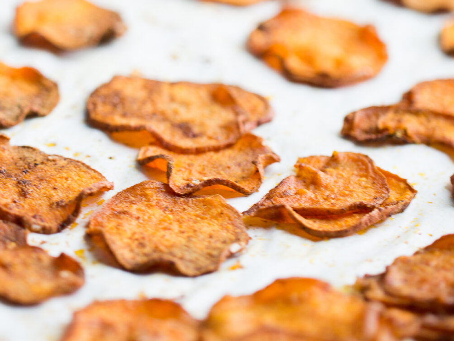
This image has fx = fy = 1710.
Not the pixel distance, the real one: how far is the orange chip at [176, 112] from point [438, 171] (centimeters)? Just about 7.8 centimeters.
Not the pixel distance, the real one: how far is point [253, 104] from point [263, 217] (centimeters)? Just about 5.2 centimeters.
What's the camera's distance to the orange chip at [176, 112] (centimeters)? Looks like 51.1 centimeters.
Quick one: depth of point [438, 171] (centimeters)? Looks like 49.1 centimeters.
